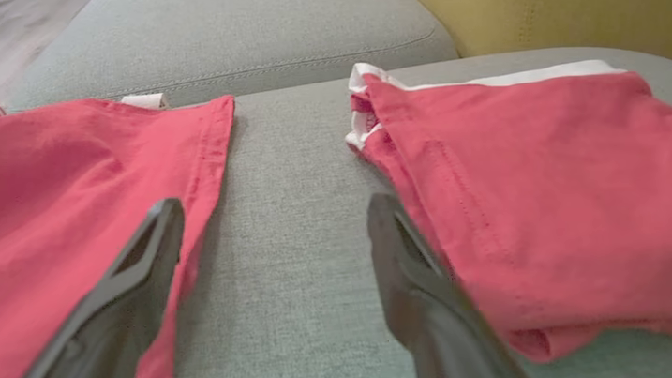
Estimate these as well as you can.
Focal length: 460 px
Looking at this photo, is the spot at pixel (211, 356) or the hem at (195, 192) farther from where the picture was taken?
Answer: The hem at (195, 192)
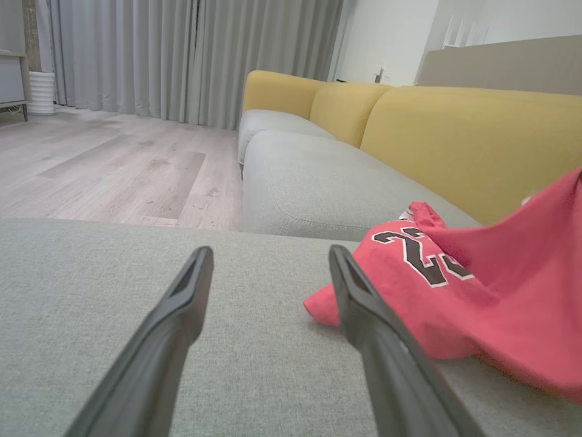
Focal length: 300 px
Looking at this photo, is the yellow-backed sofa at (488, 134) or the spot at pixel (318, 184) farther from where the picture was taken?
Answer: The yellow-backed sofa at (488, 134)
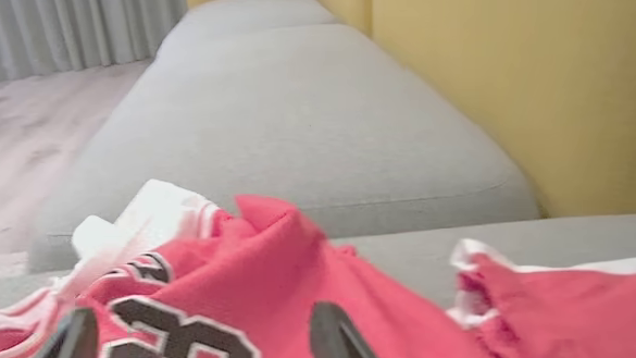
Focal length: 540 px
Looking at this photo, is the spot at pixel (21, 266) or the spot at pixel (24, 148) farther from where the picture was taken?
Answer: The spot at pixel (24, 148)
